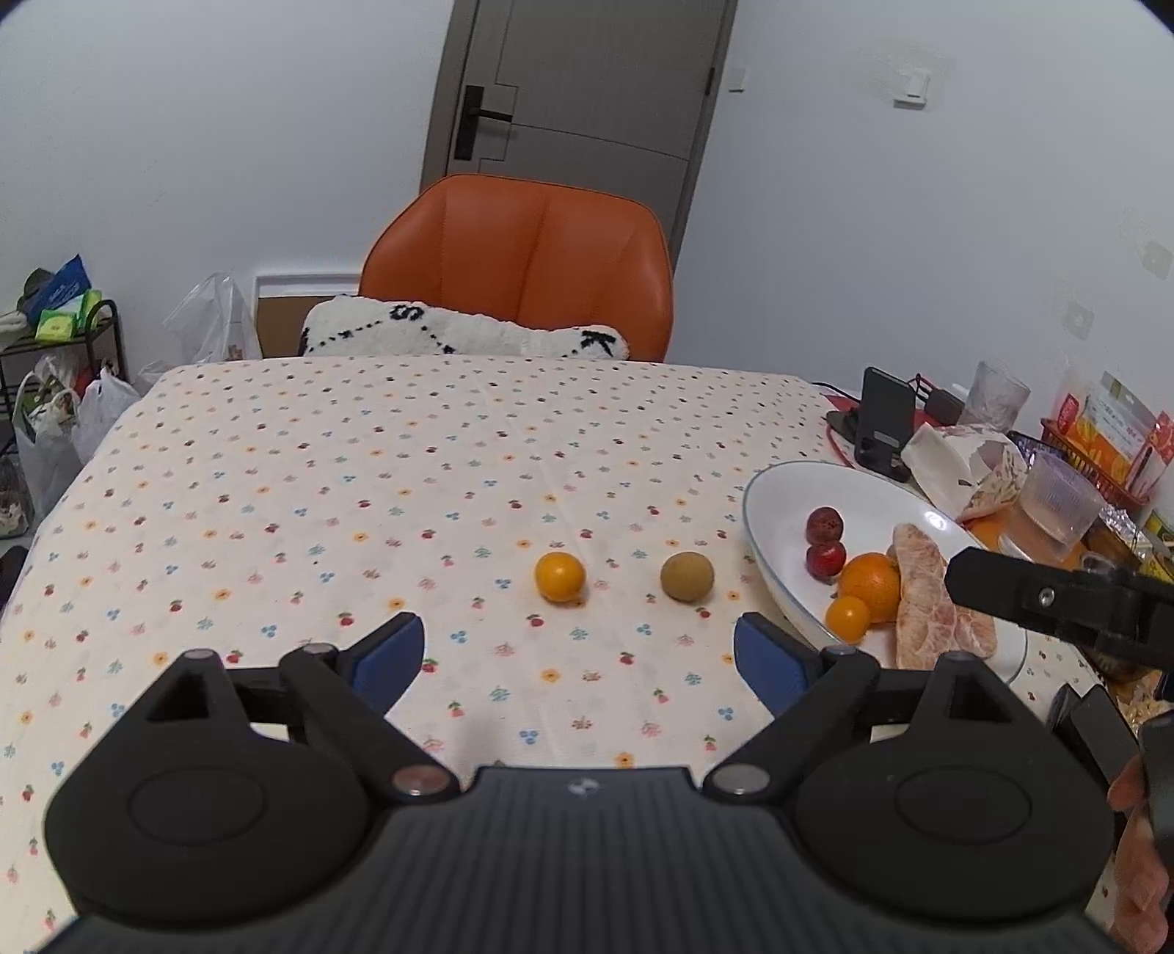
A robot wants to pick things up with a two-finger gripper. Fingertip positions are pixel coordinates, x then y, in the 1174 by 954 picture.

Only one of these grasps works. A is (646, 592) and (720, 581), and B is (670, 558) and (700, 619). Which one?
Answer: B

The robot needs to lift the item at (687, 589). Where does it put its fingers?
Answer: [[671, 546], [687, 633]]

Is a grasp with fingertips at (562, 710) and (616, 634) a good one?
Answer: No

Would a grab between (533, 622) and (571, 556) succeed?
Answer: Yes

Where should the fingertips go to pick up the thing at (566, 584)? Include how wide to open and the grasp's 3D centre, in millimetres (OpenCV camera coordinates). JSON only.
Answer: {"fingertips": [[507, 552], [610, 623]], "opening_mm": 66, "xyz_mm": [-13, 47, 266]}

